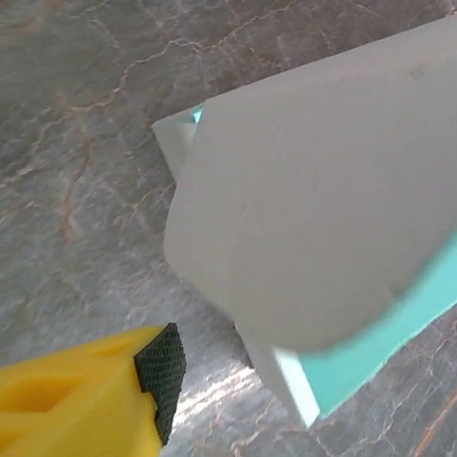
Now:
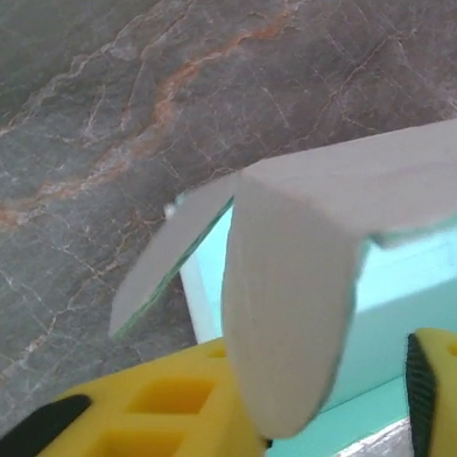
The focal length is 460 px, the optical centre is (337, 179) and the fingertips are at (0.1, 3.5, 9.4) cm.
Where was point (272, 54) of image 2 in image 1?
out of view
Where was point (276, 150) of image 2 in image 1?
[249, 23]
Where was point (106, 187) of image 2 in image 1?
[9, 53]
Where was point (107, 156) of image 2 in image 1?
[5, 6]
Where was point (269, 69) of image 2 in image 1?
out of view
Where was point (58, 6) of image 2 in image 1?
out of view
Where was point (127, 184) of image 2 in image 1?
[42, 52]
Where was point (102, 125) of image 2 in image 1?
out of view
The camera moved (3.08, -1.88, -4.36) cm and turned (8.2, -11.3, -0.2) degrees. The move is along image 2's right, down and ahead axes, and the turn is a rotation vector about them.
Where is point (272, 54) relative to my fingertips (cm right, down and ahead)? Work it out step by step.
In image 1: out of view, so can't triangulate
Depth by eye ~ 22.0 cm
Right of the camera = (x - centre x) * depth / focal length = (272 - 337) * 22.0 / 460 = -3.1 cm
Down from the camera = (y - centre y) * depth / focal length = (54 - 179) * 22.0 / 460 = -6.0 cm
From the fingertips = (right, down, depth) - fingertips = (-3.1, -6.0, 22.0) - (0.1, 3.5, 9.4) = (-3.2, -9.5, 12.6) cm
Between the fingers? no
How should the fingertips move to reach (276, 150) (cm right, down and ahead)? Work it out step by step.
In image 1: (249, 23)
Lens distortion: small
Corrected for the turn = (249, 23) rotated by (-8.2, 11.3, 0.2) degrees = (343, 96)
Parallax in x = 343 - 276 = 67 px
Pixels from centre = 343 - 337 = 6 px
Depth = (focal length * move right - pixels from centre * move ahead) / parallax = (460 * 3.08 - 6 * (-4.36)) / 67 = (1416.8 - (-26.16)) / 67 = 1442.96 / 67 = 21.5 cm
Right of the camera = (x - centre x) * depth / focal length = (276 - 337) * 21.5 / 460 = -2.9 cm
Down from the camera = (y - centre y) * depth / focal length = (150 - 179) * 21.5 / 460 = -1.4 cm
From the fingertips = (right, down, depth) - fingertips = (-2.9, -1.4, 21.5) - (0.1, 3.5, 9.4) = (-3.0, -4.9, 12.1) cm
Between the fingers? no
